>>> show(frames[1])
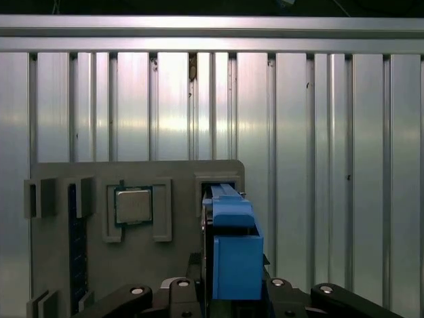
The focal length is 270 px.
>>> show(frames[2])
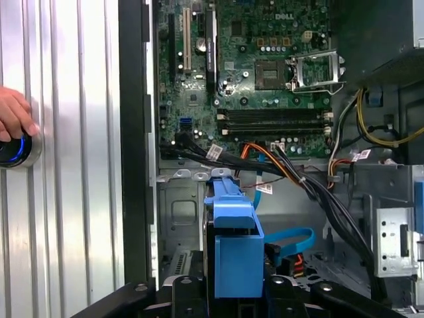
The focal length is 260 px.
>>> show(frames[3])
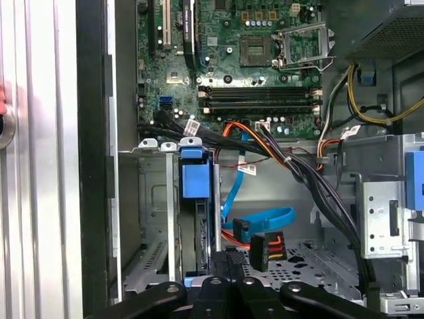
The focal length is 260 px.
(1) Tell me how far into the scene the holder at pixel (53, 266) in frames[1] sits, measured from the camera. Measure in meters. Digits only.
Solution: 0.258
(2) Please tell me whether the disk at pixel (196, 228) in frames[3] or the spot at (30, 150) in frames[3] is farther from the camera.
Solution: spot at (30, 150) in frames[3]
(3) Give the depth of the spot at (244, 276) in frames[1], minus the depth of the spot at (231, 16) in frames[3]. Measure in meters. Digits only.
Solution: -0.240
